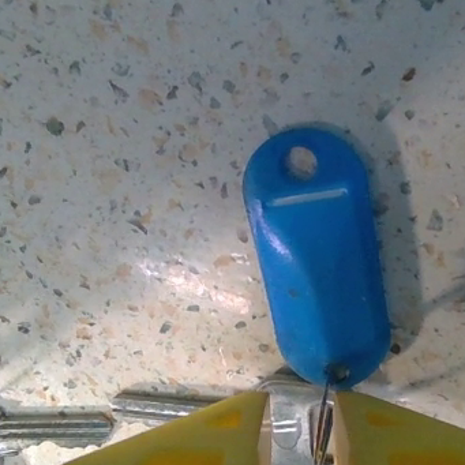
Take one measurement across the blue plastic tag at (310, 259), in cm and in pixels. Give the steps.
True size: about 2.2 cm
Edge pixels: (259, 268), (379, 247)
Size in the image = sqrt((379 - 259)^2 + (268 - 247)^2) = 122 px
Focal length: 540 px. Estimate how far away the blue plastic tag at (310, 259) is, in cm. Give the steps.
Depth = focal length * true size / size in the image = 540 * 2.2 / 122 = 9.7 cm
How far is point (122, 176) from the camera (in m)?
0.10
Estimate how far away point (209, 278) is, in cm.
10.3
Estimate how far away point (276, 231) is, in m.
0.09
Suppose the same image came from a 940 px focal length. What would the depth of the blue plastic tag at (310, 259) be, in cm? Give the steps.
Depth = focal length * true size / size in the image = 940 * 2.2 / 122 = 17.0 cm
